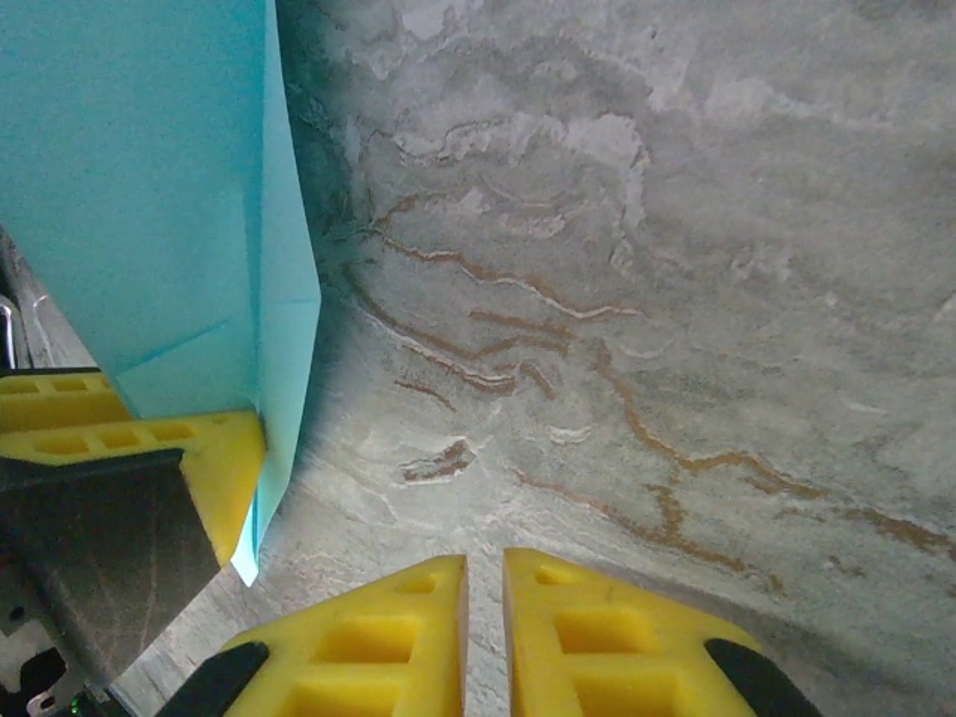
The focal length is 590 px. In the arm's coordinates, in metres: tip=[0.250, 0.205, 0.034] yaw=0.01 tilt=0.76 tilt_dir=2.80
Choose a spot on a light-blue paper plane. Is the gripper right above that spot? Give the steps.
Light-blue paper plane: pixel (151, 197)
Where the gripper would land: (560, 531)
Error right in the image ≈ -0.083 m
Error up in the image ≈ 0.065 m
Image right, in the arm's axes = (cos(yaw), sin(yaw)) = (cos(0.01), sin(0.01)) = (1.000, 0.010)
Image up, in the arm's axes = (-sin(yaw), cos(yaw)) = (-0.010, 1.000)
Move = error right · image right + error up · image up = -0.083 · (1.000, 0.010) + 0.065 · (-0.010, 1.000) = (-0.084, 0.064) m
Goal = tip + move = (0.250, 0.205) + (-0.084, 0.064) = (0.166, 0.269) m
Distance to move = √((-0.084)² + 0.064²) = 0.106 m
Lined up (within 0.02 m)? 0.106 ≥ 0.02, so no
